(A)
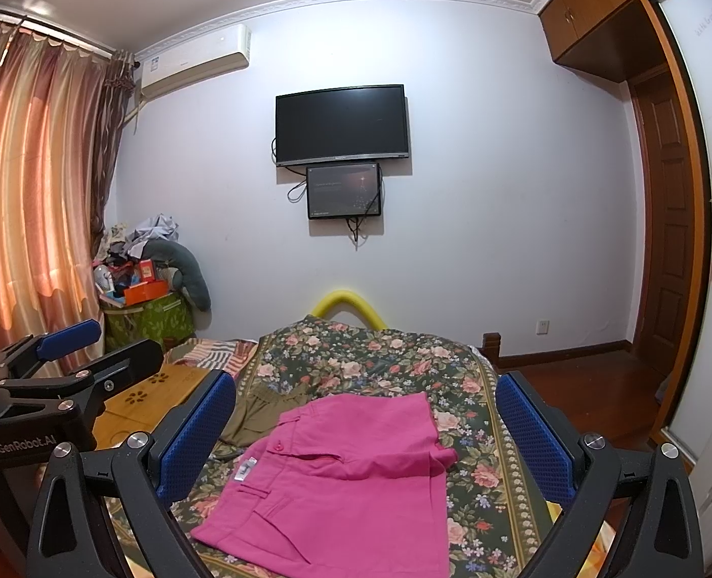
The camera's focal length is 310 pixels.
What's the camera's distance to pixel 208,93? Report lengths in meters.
1.59
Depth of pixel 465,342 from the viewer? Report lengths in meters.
1.80
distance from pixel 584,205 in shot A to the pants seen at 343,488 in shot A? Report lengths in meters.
2.04
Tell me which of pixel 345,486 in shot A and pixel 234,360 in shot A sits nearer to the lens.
pixel 345,486 in shot A
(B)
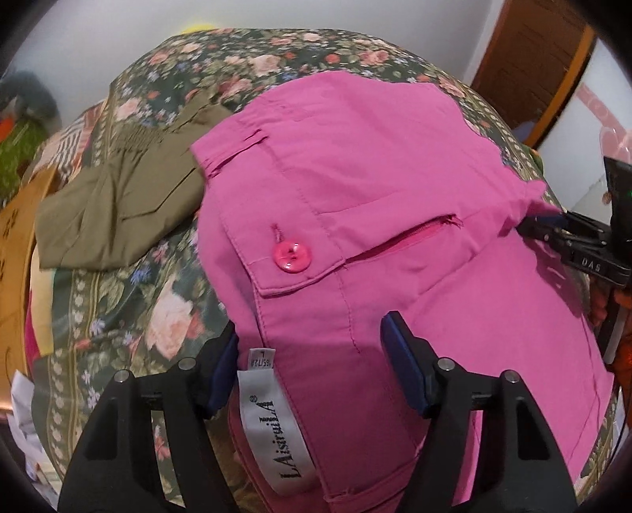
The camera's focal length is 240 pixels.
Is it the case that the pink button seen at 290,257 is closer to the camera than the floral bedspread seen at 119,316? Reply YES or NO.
YES
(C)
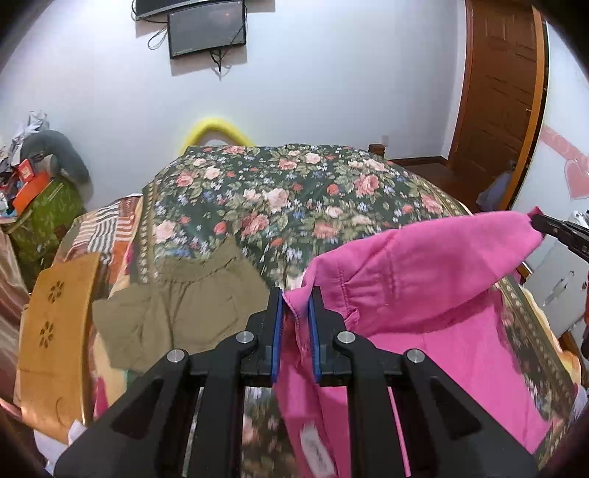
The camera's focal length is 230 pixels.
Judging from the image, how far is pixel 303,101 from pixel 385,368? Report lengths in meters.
1.43
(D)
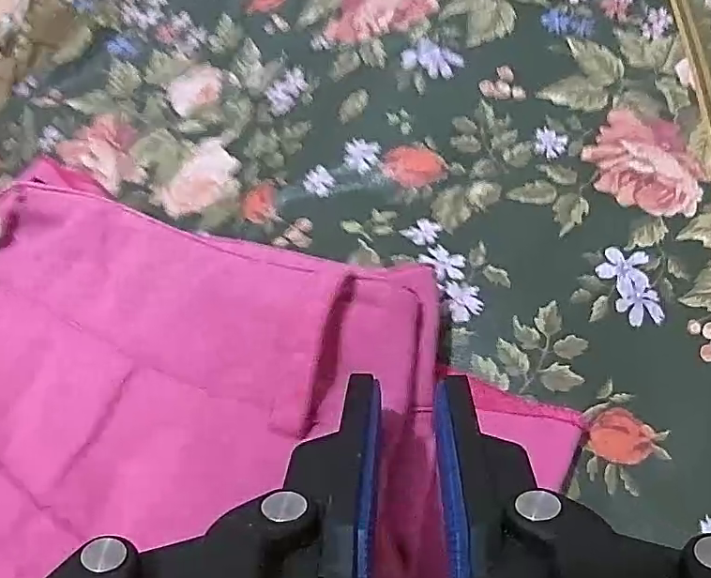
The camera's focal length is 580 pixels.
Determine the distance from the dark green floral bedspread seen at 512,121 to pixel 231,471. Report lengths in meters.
0.17
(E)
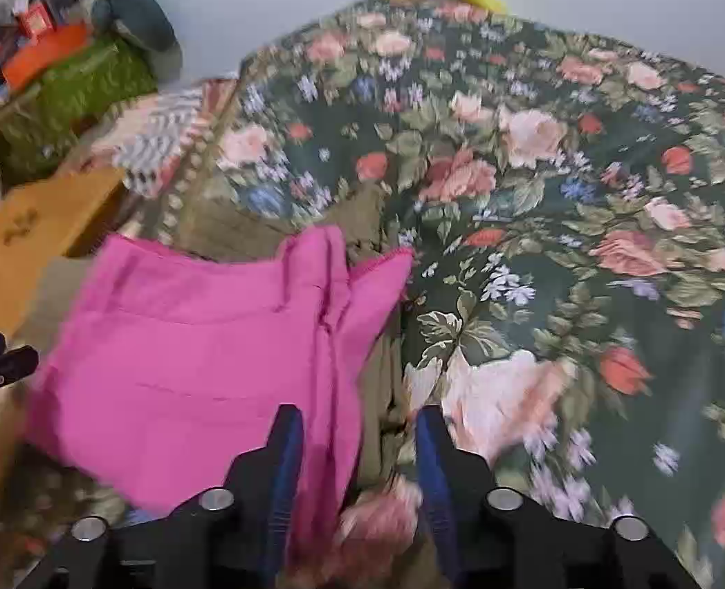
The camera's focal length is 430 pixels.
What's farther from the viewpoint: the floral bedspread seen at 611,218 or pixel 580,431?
floral bedspread seen at 611,218
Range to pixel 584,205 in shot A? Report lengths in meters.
1.55
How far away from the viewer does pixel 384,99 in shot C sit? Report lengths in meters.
1.34
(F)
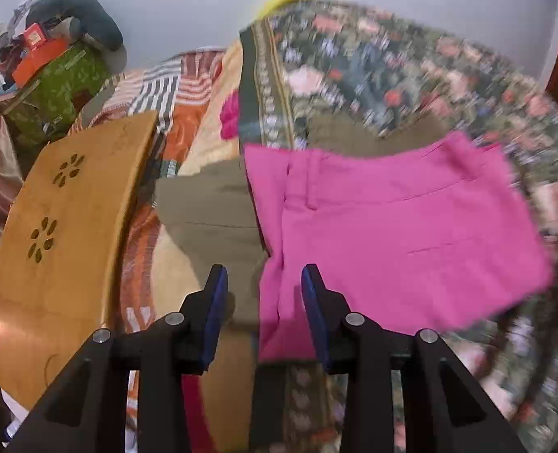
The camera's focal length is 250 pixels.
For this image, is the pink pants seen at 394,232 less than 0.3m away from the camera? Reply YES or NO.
YES
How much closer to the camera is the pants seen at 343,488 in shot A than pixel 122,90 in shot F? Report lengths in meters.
0.07
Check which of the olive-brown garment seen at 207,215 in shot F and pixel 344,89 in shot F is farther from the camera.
pixel 344,89 in shot F
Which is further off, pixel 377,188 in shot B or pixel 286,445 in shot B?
pixel 377,188 in shot B
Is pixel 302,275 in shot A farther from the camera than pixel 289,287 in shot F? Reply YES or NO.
YES
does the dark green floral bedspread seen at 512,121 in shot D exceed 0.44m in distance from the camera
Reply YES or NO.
NO
